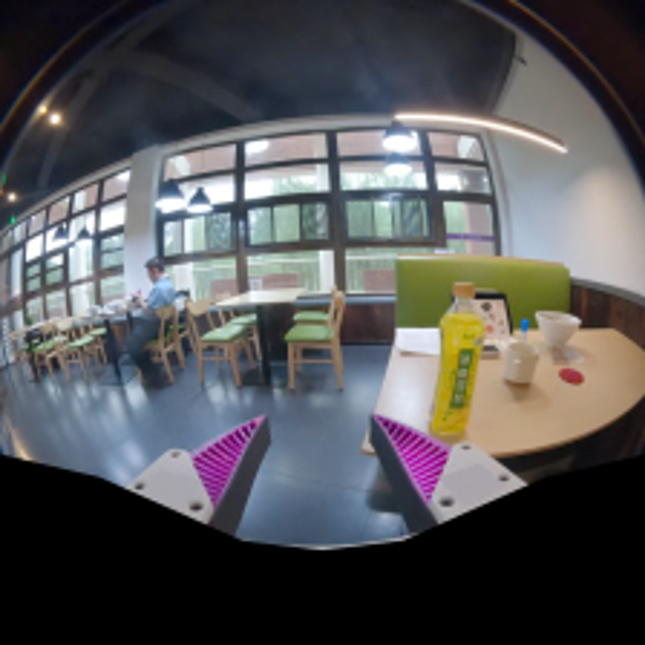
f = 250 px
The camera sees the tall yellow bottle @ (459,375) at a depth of 0.3 metres.
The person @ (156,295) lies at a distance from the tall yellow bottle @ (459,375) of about 2.3 metres.
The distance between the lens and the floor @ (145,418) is 1.5 metres.
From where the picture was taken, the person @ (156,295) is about 1.9 metres away.
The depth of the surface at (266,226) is 3.2 metres.
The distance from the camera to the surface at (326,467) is 1.2 metres.
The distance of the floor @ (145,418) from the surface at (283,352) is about 1.8 metres.
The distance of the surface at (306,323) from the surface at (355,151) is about 2.5 metres.
